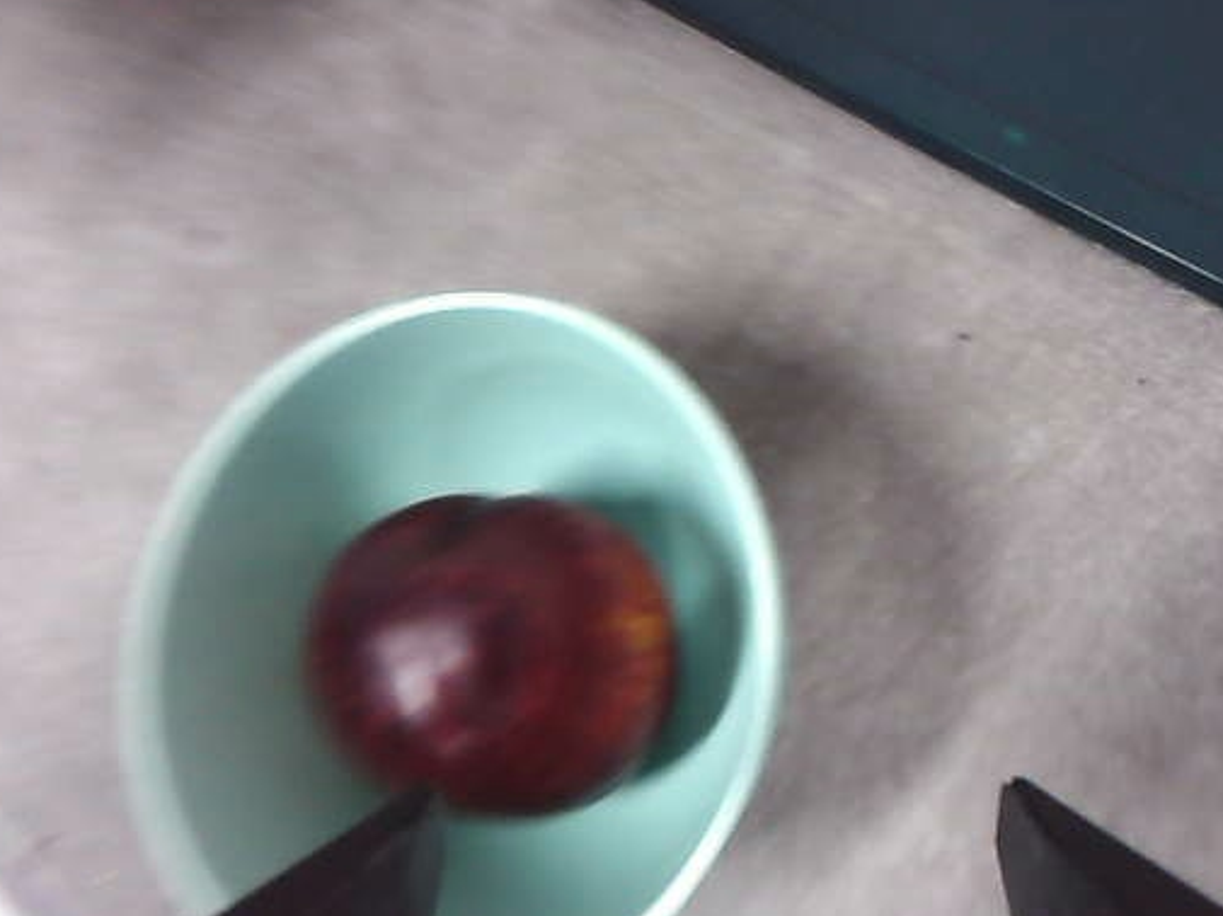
[request] Would the right arm have the shorter reach to the bowl at pixel 243,488, if arms stood at the photo's left and right edges?
[reply] No
[request] Is the strip of image to the left of the bowl at pixel 243,488 narrower than the strip to its right?
[reply] Yes
